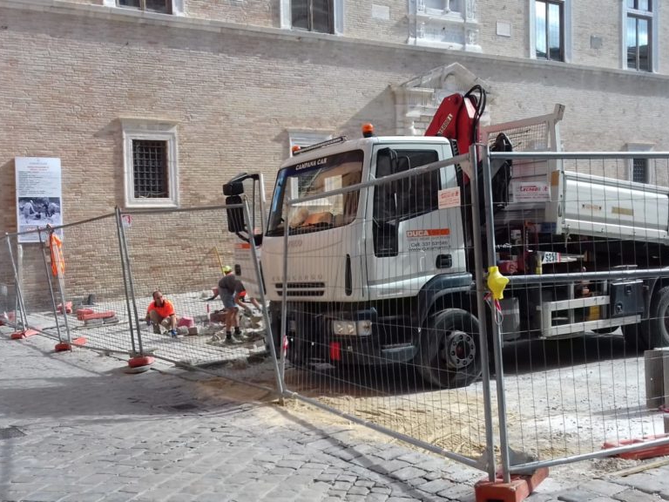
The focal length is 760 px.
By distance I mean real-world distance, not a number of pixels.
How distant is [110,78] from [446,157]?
12.1 metres

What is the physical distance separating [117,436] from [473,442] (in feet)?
9.45

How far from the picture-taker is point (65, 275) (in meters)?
15.1

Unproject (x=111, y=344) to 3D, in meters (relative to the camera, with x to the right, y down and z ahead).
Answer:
(-3.18, 1.34, 10.97)

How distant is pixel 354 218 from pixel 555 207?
2.49m

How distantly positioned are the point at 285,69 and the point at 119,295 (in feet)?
36.2

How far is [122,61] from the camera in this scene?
1795 centimetres

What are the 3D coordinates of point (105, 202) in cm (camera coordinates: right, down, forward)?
(-534, -113, 1795)

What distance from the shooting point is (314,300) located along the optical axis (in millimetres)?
7337

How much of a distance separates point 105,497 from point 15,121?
46.3ft

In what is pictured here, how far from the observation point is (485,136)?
9.56 m

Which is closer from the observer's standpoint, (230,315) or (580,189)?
(580,189)

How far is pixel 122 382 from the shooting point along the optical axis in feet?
29.0

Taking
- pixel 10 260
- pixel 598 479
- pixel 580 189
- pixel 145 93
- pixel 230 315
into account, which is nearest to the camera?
pixel 598 479

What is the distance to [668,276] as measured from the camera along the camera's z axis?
5.33 metres

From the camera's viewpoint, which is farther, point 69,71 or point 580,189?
point 69,71

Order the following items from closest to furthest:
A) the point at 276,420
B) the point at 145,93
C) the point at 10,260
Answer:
the point at 276,420
the point at 10,260
the point at 145,93

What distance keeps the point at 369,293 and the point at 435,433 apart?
54.3 inches

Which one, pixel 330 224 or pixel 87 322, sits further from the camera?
pixel 87 322

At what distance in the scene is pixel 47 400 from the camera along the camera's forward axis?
788cm

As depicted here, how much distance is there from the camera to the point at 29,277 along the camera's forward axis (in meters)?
14.2

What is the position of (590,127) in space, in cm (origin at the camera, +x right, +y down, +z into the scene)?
(852, -411, 2508)

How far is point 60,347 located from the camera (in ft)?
38.0
